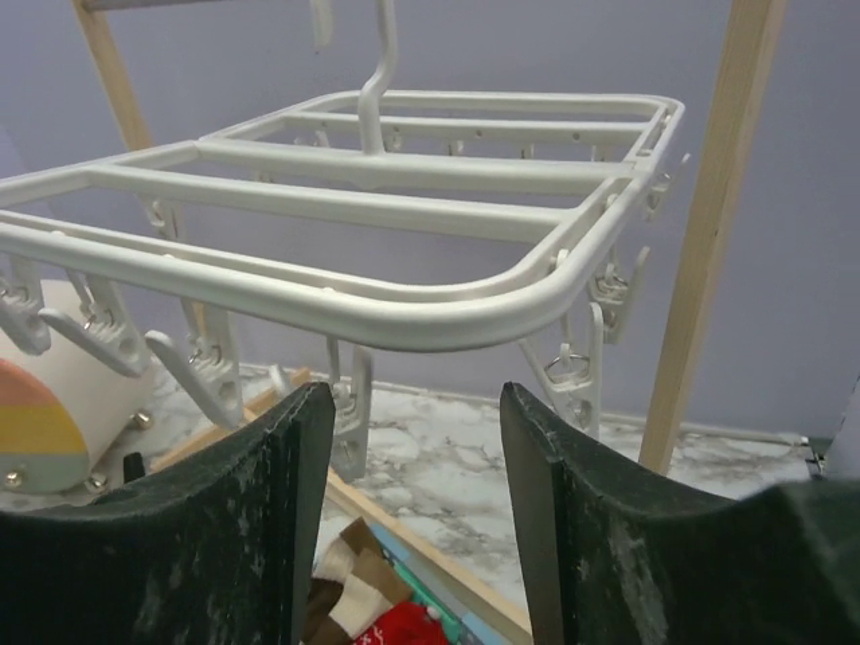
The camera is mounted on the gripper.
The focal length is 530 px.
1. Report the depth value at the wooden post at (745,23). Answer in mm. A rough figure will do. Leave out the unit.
168
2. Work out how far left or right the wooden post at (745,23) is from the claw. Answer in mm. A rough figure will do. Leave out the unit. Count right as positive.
107
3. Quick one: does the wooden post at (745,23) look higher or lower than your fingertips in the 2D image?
higher
